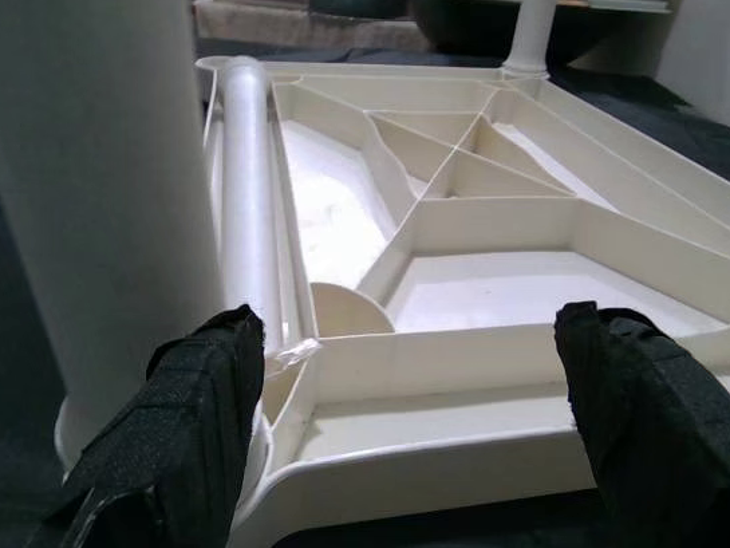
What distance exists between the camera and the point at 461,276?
0.828ft

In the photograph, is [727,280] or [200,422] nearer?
[200,422]

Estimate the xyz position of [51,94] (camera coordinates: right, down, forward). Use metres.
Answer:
(-0.044, -0.025, 0.076)

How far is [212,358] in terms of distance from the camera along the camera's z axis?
8.0 cm

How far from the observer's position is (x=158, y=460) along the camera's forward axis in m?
0.061

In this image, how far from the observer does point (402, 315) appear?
0.727 feet

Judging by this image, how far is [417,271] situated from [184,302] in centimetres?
16.0

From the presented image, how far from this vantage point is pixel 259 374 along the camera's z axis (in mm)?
99

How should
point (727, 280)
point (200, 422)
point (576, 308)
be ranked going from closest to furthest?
point (200, 422)
point (576, 308)
point (727, 280)

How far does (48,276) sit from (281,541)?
3.48 inches

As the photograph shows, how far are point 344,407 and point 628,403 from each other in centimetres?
10.8

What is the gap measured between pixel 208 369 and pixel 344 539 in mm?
87

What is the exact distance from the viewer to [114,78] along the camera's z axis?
0.255 ft

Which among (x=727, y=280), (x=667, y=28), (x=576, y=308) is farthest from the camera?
(x=667, y=28)

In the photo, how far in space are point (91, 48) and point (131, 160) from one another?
17mm

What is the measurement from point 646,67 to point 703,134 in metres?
0.286

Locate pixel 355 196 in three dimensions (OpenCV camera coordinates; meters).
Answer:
(-0.005, -0.045, 0.311)

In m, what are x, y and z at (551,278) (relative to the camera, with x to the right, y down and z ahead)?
(0.088, 0.002, 0.257)

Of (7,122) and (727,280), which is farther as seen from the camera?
(727,280)

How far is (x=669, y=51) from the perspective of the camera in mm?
730

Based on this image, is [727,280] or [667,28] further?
[667,28]

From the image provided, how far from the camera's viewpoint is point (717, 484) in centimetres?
5.8

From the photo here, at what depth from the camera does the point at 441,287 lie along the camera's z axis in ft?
0.799
